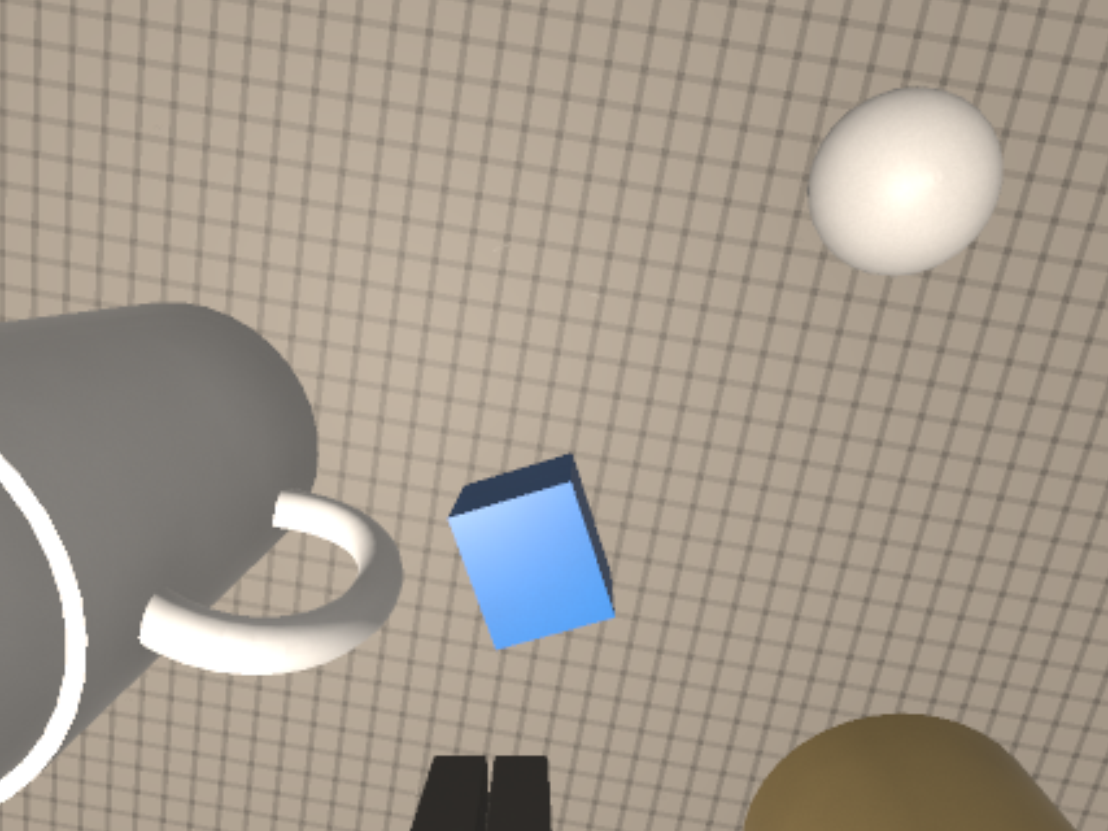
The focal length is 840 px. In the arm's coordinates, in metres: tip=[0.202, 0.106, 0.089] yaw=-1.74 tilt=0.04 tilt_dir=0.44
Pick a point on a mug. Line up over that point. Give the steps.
Mug: at (123, 523)
Spot straight below the gripper: (533, 539)
Offset right in the picture ≈ -0.061 m
Offset up in the picture ≈ 0.027 m
Picture right, in the arm's axes = (cos(yaw), sin(yaw)) = (cos(-1.74), sin(-1.74)) = (-0.168, -0.986)
Picture up, in the arm's axes = (-sin(yaw), cos(yaw)) = (0.986, -0.168)
Move = offset right · picture right + offset up · picture up = -0.061 · (-0.168, -0.986) + 0.027 · (0.986, -0.168) = (0.037, 0.056) m
Goal = tip + move = (0.202, 0.106) + (0.037, 0.056) = (0.239, 0.162) m
Distance to move = √(0.037² + 0.056²) = 0.067 m
Lined up before the move (within 0.02 m)? 0.067 ≥ 0.02, so no
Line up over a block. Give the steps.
Block: at (533, 551)
Spot straight below the gripper: (533, 539)
Offset right in the picture ≈ 0.000 m
Offset up in the picture ≈ -0.003 m
Picture right, in the arm's axes = (cos(yaw), sin(yaw)) = (cos(-1.74), sin(-1.74)) = (-0.168, -0.986)
Picture up, in the arm's axes = (-sin(yaw), cos(yaw)) = (0.986, -0.168)
Move = offset right · picture right + offset up · picture up = 0.000 · (-0.168, -0.986) + (-0.003) · (0.986, -0.168) = (-0.003, 0.001) m
Goal = tip + move = (0.202, 0.106) + (-0.003, 0.001) = (0.199, 0.107) m
Distance to move = √((-0.003)² + 0.001²) = 0.003 m
Lined up before the move (within 0.02 m)? 0.003 < 0.02, so yes
